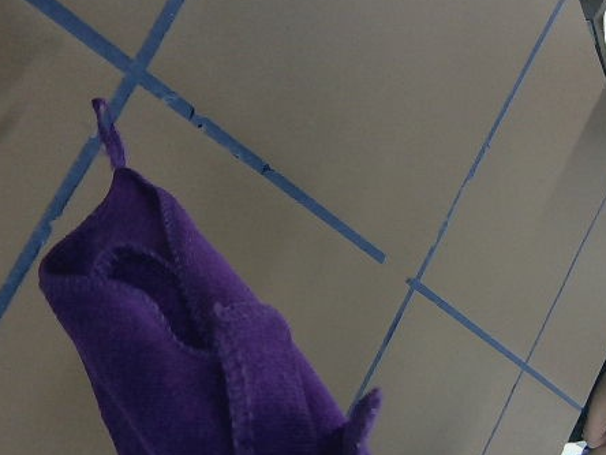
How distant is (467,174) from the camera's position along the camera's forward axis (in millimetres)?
697

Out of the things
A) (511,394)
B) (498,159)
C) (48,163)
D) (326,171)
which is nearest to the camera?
(48,163)

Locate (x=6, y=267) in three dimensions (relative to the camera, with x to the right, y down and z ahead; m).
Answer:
(-0.170, 0.023, 0.374)

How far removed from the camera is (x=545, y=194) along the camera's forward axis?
2.807ft

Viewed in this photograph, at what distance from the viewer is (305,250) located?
54.8 cm

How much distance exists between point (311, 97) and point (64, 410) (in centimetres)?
28.7

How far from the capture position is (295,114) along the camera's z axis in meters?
0.495

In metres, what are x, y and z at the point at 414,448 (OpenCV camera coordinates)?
(0.142, 0.282, 0.796)

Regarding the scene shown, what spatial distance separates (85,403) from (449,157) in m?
0.424

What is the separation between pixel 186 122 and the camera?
429 millimetres

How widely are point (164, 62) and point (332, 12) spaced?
0.496 feet

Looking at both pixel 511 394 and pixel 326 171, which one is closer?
pixel 326 171

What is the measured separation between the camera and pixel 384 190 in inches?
23.63

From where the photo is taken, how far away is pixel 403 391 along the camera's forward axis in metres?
0.735

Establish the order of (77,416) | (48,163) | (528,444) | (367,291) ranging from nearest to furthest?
(48,163) → (77,416) → (367,291) → (528,444)

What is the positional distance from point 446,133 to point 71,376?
0.420m

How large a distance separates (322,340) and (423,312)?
0.550 feet

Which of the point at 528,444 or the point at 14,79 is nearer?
the point at 14,79

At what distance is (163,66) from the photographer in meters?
0.406

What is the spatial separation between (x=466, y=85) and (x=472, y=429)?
52.4 cm

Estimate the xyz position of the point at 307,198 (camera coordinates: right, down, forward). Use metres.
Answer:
(0.004, -0.024, 0.531)

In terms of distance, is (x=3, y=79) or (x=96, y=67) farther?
(x=96, y=67)

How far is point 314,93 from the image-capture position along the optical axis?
502mm
